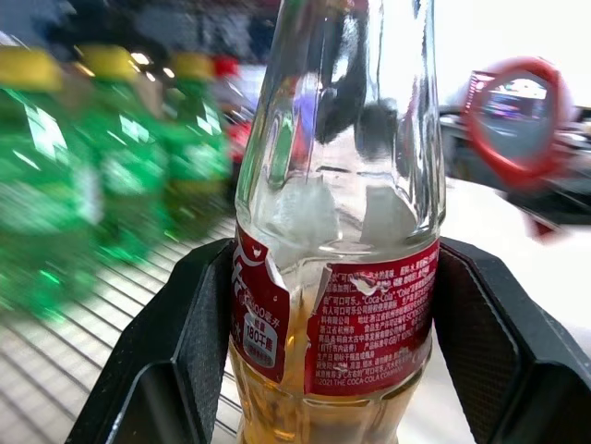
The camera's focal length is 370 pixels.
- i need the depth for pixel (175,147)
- Depth: 29.5cm.
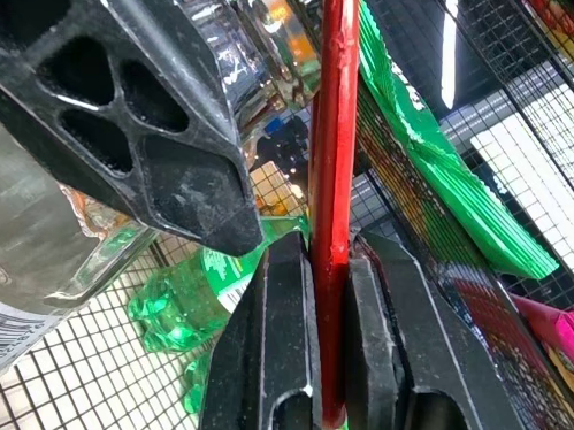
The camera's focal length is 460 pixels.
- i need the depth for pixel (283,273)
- Depth: 7.6cm.
